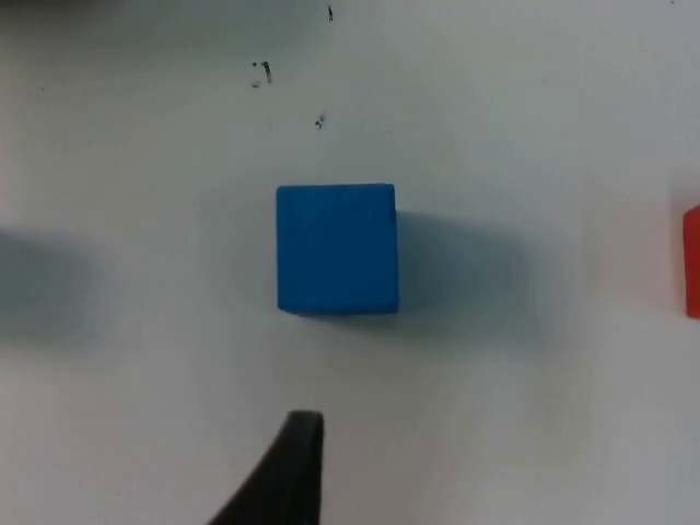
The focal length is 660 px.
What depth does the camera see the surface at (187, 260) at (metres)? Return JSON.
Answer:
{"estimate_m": 0.322}
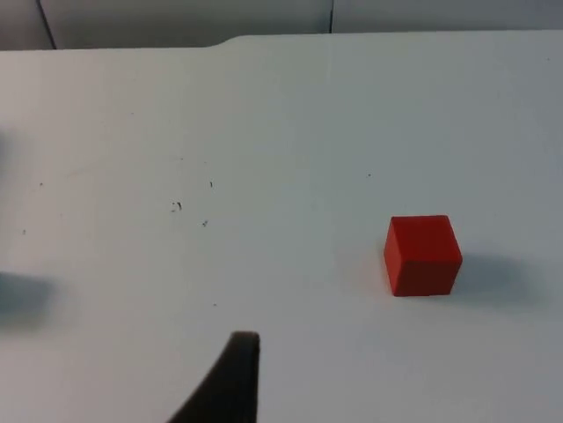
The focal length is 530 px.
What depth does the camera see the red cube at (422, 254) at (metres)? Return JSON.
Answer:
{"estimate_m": 0.429}
